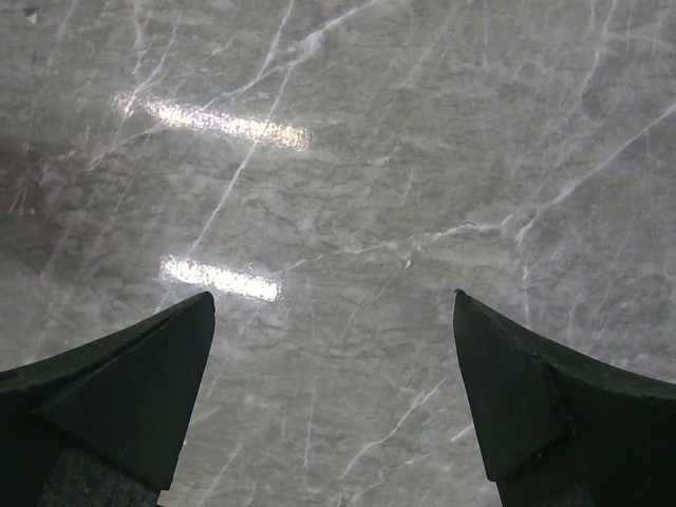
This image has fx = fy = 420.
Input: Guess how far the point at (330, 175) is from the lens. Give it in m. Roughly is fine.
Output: 0.33
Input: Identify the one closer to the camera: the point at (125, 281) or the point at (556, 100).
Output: point at (556, 100)
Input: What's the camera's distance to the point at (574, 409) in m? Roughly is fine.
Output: 0.07
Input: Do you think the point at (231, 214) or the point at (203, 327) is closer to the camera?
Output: point at (203, 327)
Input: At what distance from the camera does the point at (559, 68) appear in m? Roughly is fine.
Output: 0.30
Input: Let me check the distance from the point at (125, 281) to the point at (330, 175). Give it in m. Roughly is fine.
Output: 0.20
